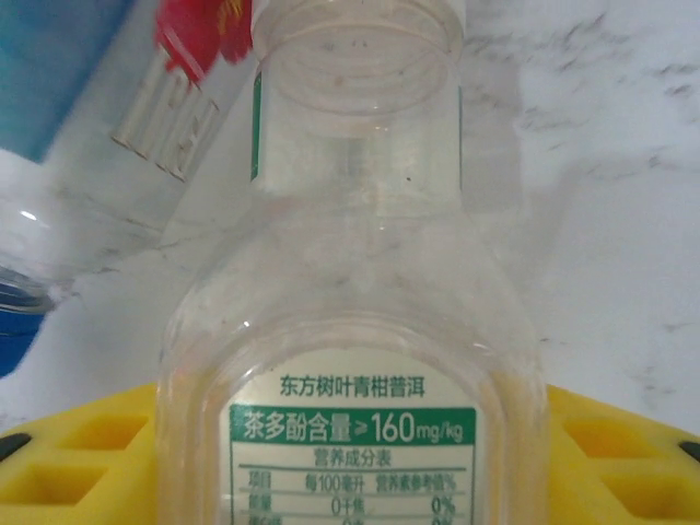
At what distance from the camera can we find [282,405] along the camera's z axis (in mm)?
62

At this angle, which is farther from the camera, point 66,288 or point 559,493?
point 66,288

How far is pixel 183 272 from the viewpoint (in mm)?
135

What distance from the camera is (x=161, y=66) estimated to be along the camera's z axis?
9.6 cm

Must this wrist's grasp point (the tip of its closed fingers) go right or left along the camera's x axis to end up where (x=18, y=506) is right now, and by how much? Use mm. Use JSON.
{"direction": "left", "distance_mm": 41}

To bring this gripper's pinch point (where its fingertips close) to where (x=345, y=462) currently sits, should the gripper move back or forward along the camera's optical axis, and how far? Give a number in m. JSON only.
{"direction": "back", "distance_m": 0.035}

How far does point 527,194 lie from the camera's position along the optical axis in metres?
0.133

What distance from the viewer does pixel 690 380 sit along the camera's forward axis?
12.6 centimetres

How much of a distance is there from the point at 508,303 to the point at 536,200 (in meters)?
0.034

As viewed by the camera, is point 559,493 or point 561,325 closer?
point 559,493

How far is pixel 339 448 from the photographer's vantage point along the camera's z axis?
60mm

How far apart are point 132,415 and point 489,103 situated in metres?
0.129

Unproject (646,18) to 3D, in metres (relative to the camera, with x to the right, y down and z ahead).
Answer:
(0.096, -0.078, 0.137)

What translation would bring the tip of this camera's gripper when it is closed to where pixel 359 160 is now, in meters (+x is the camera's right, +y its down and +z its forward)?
(0.002, -0.060, 0.033)

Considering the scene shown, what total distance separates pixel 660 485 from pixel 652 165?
0.109 meters

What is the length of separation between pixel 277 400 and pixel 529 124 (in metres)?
0.118

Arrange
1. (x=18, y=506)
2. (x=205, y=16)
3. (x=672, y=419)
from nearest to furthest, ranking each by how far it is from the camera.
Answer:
(x=18, y=506), (x=205, y=16), (x=672, y=419)

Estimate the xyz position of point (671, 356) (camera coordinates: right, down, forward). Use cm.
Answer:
(9.6, 2.8, 12.6)

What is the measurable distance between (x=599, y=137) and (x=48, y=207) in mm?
179

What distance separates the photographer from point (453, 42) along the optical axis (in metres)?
0.134

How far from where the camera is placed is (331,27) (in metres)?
0.123

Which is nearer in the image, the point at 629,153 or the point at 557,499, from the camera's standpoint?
the point at 557,499

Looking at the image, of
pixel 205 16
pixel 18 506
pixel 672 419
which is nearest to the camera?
pixel 18 506

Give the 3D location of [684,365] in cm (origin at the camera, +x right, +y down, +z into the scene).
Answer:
(10.0, 3.1, 12.6)

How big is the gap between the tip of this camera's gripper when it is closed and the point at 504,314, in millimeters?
57

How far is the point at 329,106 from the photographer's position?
0.129m

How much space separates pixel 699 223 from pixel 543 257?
49 mm
